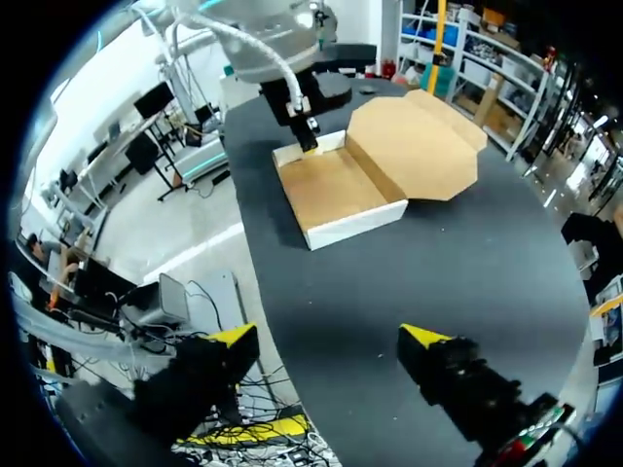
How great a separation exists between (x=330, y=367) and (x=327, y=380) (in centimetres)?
1.7

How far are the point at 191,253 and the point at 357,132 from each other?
1303mm

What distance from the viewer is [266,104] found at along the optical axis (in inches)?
20.81

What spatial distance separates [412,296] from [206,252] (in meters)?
1.277

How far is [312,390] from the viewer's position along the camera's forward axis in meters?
0.191

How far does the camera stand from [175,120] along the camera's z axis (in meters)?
1.568

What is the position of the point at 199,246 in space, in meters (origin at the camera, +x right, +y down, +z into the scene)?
(-0.854, -0.020, 1.188)

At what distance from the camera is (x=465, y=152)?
22.8 cm

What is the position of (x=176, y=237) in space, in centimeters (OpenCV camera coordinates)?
(-112.1, -8.9, 123.6)

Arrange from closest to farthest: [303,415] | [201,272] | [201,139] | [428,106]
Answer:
[428,106] < [303,415] < [201,272] < [201,139]

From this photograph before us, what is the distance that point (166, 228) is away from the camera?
4.236 ft

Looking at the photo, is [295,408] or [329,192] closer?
[329,192]

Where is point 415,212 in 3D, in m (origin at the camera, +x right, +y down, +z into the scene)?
(0.140, -0.058, 0.294)

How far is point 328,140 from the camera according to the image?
1.121 feet

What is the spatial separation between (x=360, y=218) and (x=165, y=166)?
8.502 ft

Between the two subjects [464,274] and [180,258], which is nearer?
[464,274]

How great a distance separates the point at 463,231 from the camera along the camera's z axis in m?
0.275

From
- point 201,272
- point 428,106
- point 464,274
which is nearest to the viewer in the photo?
point 464,274

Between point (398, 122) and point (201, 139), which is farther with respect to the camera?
point (201, 139)

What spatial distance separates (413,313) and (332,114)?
0.502 m

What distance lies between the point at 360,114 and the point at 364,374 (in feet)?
1.392

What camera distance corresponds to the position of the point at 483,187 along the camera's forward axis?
0.322 metres

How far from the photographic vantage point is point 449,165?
23.6 centimetres
